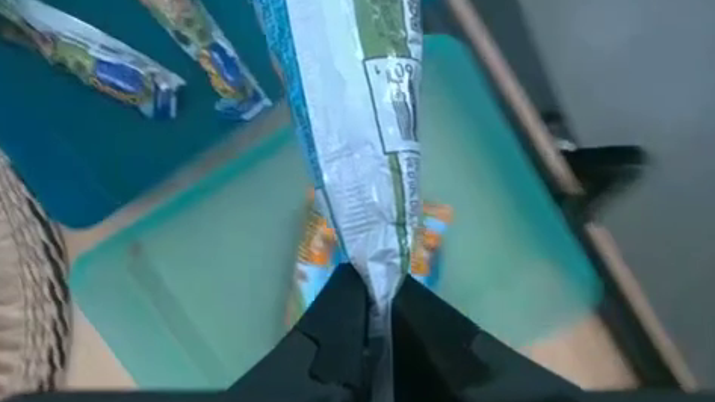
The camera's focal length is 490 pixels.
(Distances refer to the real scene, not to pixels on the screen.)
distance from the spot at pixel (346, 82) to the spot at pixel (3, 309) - 322 mm
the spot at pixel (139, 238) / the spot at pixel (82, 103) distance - 96 mm
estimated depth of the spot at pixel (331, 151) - 92 mm
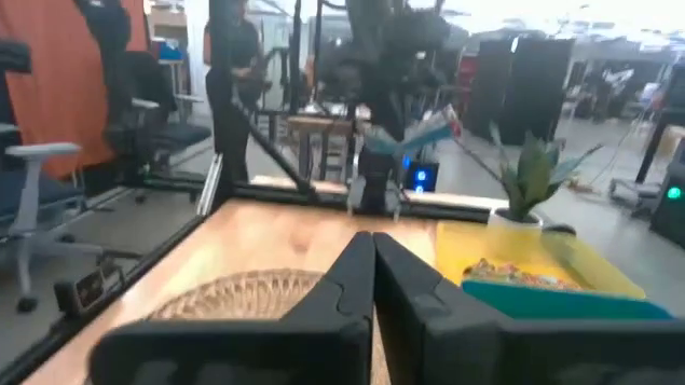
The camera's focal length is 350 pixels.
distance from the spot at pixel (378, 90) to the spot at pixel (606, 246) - 3151 mm
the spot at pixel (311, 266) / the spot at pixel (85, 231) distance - 2357 mm
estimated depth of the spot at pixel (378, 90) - 453 mm
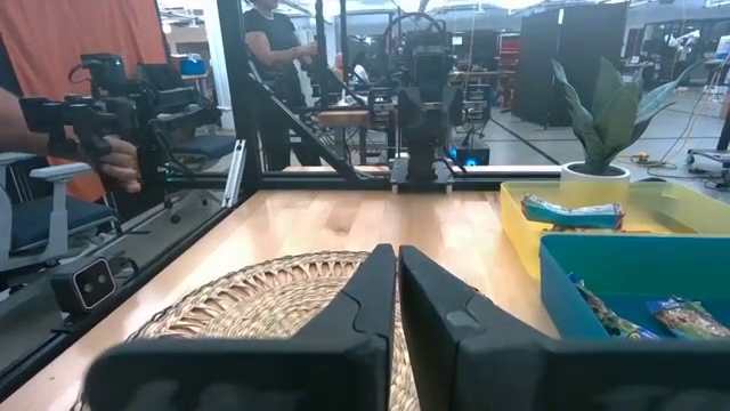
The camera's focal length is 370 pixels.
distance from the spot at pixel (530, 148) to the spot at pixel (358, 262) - 4607 mm
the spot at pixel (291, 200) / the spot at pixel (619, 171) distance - 569 mm
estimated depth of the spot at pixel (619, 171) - 571 mm
